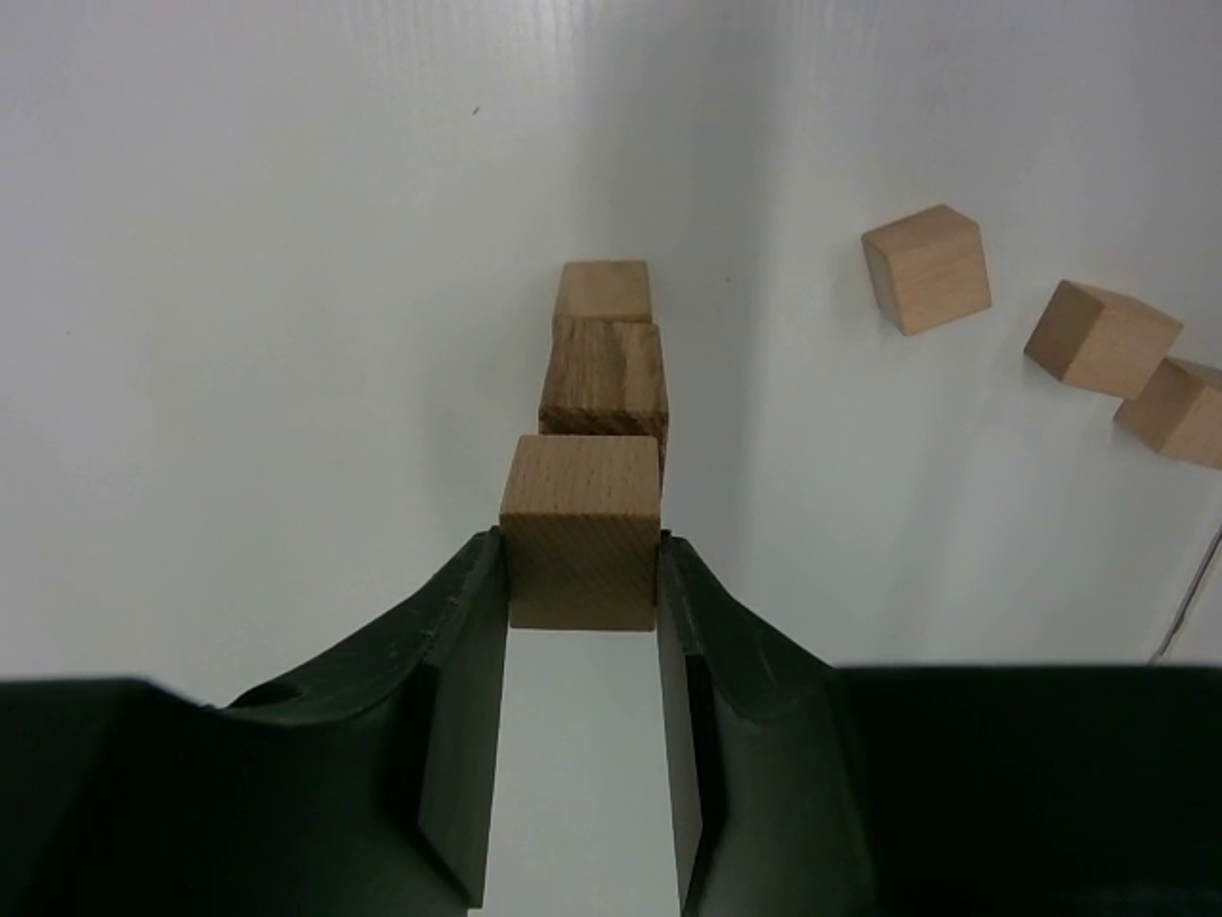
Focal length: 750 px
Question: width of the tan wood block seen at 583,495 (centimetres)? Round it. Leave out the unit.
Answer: 3

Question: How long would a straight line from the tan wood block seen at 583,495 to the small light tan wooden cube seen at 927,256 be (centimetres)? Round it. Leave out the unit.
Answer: 16

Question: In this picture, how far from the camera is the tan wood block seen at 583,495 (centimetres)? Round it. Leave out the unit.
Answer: 15

